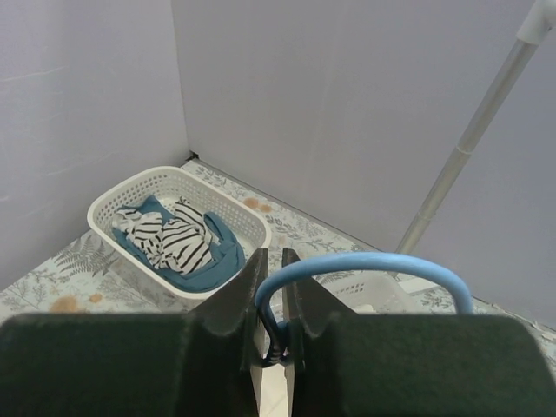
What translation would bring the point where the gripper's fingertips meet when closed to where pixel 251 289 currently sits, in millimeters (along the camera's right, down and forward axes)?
(-6, 4, -49)

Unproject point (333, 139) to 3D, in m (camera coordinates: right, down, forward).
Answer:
(0.115, -0.154, 0.720)

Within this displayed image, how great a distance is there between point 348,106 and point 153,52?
1.462 ft

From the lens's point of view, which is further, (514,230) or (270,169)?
(270,169)

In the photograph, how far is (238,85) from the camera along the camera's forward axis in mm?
769

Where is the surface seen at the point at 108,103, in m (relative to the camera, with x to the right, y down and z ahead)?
(-0.356, -0.227, 0.708)

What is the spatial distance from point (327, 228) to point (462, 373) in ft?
2.69

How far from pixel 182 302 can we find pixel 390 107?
0.53 meters

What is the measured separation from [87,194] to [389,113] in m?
0.66

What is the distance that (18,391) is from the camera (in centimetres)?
3.0

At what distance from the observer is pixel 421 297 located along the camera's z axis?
2.343 ft

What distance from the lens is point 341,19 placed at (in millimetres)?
579

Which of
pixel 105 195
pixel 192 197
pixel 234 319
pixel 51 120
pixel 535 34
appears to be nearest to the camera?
pixel 234 319

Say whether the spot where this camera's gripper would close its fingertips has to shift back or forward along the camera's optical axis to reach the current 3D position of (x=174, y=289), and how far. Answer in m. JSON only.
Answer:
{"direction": "forward", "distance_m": 0.427}

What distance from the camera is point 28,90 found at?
0.57 meters

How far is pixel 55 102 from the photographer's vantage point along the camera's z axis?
0.61 m

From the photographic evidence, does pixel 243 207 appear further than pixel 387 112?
Yes

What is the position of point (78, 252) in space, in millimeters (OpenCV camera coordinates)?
(-421, 84, 714)

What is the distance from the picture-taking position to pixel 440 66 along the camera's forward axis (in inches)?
21.30

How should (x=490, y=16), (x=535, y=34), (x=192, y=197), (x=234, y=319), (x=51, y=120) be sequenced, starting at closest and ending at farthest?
1. (x=234, y=319)
2. (x=535, y=34)
3. (x=490, y=16)
4. (x=51, y=120)
5. (x=192, y=197)

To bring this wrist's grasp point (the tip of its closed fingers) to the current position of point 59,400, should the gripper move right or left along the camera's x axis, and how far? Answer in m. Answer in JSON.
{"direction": "left", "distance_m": 0.018}

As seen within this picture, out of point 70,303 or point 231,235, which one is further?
point 231,235

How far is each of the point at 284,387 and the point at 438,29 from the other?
1.957 feet

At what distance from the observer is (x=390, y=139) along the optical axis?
0.65 m

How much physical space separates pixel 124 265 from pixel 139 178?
19.9 cm

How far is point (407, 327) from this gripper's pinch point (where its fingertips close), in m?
0.12

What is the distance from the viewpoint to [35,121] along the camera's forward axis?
0.60m
